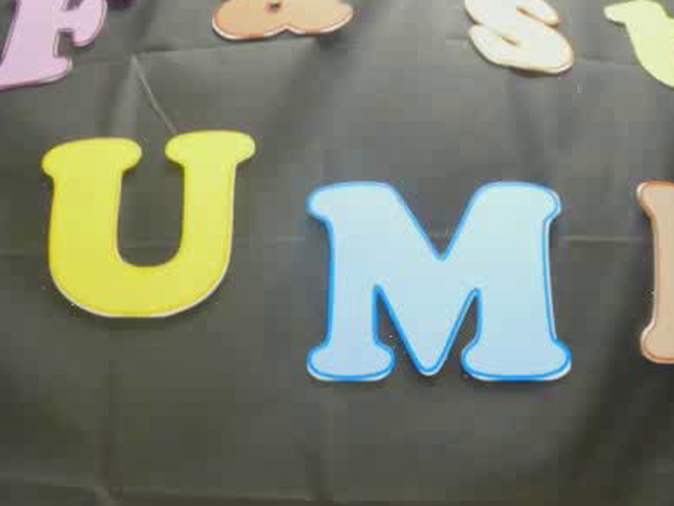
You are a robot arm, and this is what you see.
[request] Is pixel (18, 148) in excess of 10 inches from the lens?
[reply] Yep.
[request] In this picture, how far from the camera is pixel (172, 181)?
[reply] 24.6 inches.
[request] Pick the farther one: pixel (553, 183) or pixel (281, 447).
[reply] Pixel (553, 183).
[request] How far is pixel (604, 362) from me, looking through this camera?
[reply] 23.1 inches.
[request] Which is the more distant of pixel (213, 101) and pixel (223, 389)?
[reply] Pixel (213, 101).
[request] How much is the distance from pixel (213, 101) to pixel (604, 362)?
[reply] 22.5 inches.
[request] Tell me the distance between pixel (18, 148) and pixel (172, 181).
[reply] 8.8 inches.
